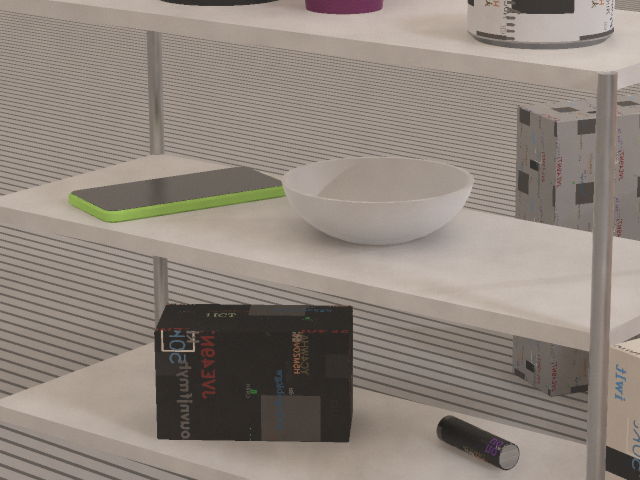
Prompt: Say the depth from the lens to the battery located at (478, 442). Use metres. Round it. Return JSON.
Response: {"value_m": 1.4}

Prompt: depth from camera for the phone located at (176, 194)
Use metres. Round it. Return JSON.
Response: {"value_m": 1.5}

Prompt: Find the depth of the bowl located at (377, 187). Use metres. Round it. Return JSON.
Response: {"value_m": 1.4}

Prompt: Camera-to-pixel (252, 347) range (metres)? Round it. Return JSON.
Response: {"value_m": 1.4}

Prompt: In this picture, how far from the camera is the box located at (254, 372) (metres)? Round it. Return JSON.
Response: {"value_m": 1.4}

